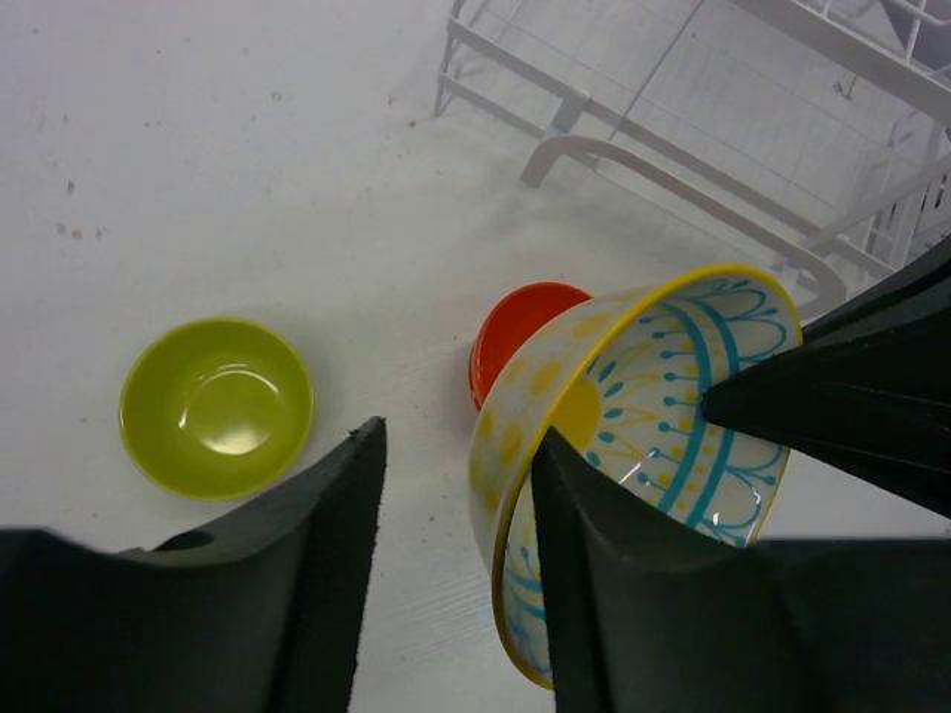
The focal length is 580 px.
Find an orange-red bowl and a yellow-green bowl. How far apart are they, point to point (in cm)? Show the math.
Orange-red bowl: pixel (537, 303), depth ≈ 38.7 cm
Yellow-green bowl: pixel (216, 409), depth ≈ 38.9 cm
Gap across the image ≈ 22.7 cm
Depth gap = 38.9 − 38.7 = 0.2 cm
Total distance = √(gap across the image² + depth gap²) = √(22.7² + 0.2²) = 22.7 cm
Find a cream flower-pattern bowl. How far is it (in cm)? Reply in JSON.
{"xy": [618, 370], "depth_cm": 19.4}
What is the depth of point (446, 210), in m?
0.464
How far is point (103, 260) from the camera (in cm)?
40.5
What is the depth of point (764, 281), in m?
0.156
